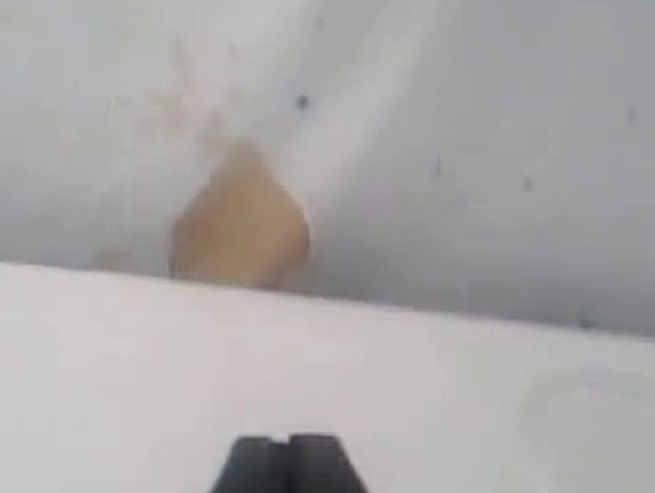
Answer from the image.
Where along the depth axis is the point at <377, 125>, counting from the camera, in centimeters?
Approx. 74.9 centimeters
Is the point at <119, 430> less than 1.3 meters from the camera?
Yes
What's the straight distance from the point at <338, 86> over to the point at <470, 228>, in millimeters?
Approx. 168 millimeters
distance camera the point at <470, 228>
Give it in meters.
Approx. 0.797 meters
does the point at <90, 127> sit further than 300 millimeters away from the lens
Yes
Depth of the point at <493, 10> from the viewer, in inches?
Approx. 28.1 inches
